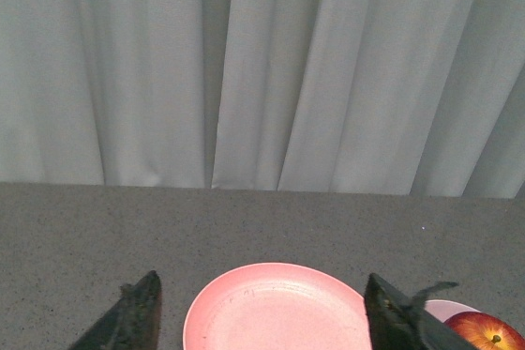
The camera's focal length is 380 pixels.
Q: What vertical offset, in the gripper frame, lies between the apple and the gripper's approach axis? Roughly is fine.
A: Down: 213 mm.
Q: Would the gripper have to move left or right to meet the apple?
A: Right.
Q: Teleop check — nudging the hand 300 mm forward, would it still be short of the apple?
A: No.
